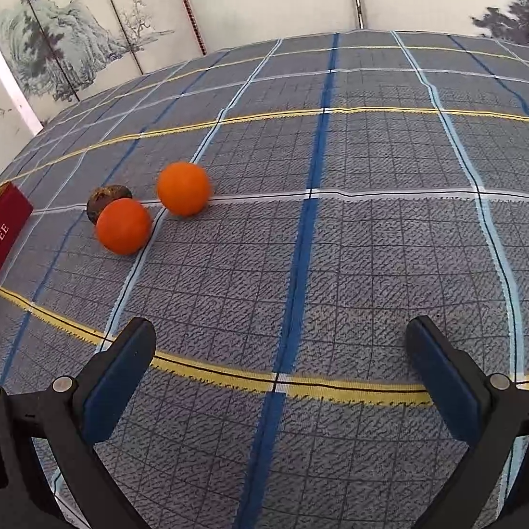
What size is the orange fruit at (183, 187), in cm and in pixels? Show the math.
True size ~ 3.4 cm
Endpoints: (183, 161), (183, 216)
Apparent size = 216 - 161 = 55 px
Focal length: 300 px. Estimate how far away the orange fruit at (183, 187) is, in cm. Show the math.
Depth = focal length * true size / apparent size = 300 * 3.4 / 55 = 18.5 cm
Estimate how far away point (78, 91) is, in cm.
115.3
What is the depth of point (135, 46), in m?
0.941
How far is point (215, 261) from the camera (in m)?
0.159
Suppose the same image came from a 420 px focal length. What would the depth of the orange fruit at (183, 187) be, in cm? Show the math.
Depth = focal length * true size / apparent size = 420 * 3.4 / 55 = 26.0 cm
